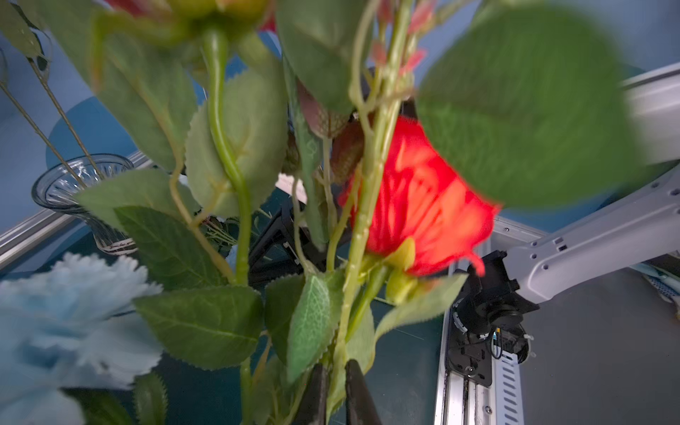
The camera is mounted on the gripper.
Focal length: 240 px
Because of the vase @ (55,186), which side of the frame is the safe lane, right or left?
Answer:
right
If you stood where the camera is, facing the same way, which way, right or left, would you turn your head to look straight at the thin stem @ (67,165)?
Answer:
left
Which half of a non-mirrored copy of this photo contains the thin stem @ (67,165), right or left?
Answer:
left
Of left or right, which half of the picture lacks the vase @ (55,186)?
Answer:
right
